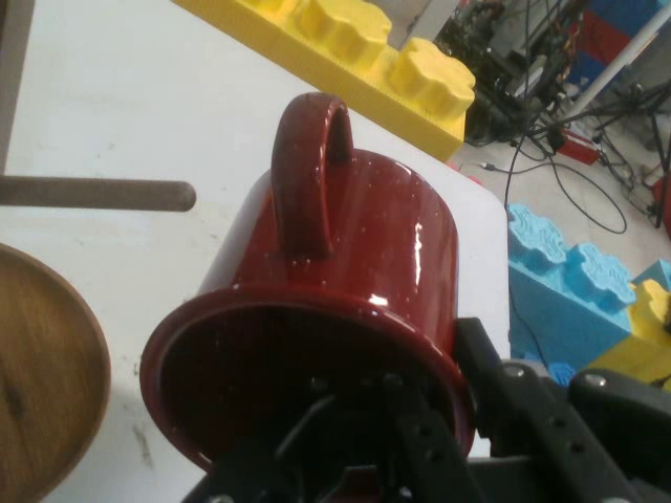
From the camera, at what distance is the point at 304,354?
0.201 metres

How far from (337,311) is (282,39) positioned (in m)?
0.784

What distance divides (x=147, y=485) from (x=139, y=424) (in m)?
0.030

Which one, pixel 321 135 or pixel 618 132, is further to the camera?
pixel 618 132

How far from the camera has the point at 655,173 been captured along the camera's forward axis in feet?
8.876

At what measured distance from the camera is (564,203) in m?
2.163

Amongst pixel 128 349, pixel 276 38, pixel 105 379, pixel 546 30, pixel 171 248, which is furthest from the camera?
pixel 546 30

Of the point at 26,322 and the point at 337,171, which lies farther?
the point at 26,322

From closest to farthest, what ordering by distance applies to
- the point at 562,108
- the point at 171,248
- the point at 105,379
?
1. the point at 105,379
2. the point at 171,248
3. the point at 562,108

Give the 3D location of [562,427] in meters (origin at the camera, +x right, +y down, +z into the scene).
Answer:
(0.040, 0.031, 0.114)

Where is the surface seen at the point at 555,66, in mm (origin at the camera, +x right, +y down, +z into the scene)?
(714, -604, 2089)

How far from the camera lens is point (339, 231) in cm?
15.6

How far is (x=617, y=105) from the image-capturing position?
2.917m

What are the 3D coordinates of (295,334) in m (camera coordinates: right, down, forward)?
(-0.013, 0.026, 0.199)

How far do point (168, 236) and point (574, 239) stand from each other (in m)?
1.838

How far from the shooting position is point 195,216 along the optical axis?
0.425 m

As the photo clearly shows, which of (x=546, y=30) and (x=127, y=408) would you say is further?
(x=546, y=30)

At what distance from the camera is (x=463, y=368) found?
15.3 centimetres

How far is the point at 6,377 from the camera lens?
0.284m

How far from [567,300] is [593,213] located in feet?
4.163

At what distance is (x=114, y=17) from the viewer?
52.3 cm

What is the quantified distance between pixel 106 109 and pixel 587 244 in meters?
0.955

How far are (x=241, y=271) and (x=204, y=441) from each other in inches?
2.48
